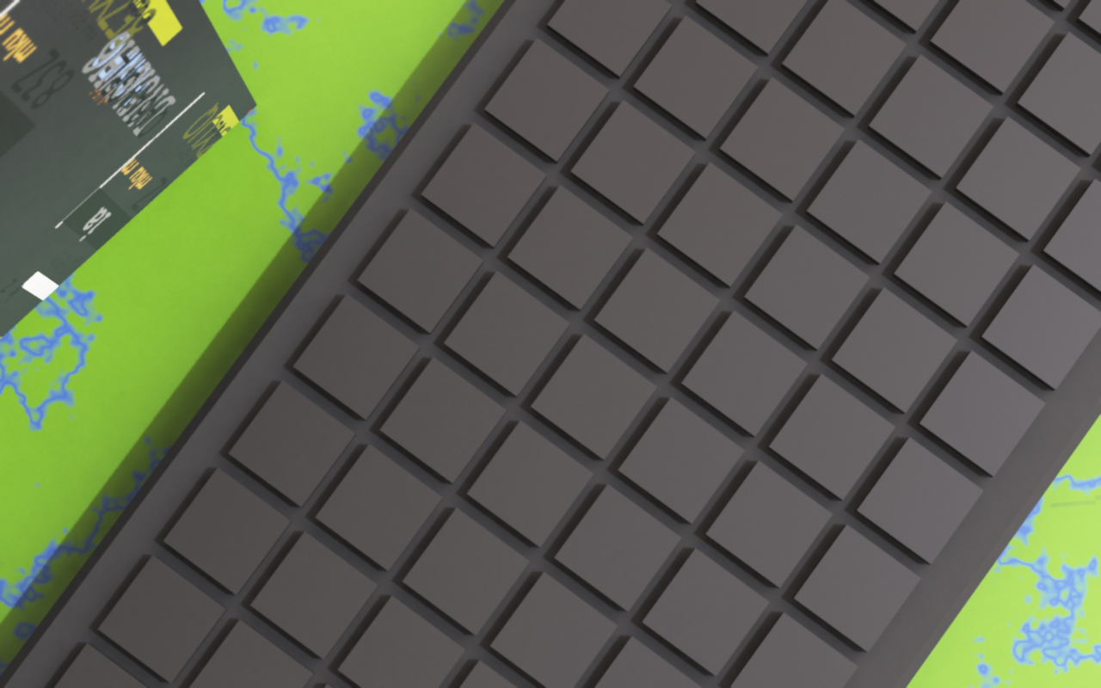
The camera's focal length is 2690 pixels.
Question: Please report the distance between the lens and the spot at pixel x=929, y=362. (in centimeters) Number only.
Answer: 47.5

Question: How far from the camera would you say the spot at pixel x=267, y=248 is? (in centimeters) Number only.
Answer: 49.4

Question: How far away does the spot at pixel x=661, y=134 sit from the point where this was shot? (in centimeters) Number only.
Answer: 47.9

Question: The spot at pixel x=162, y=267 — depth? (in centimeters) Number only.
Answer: 49.3

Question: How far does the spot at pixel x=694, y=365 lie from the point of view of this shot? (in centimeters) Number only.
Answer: 47.5

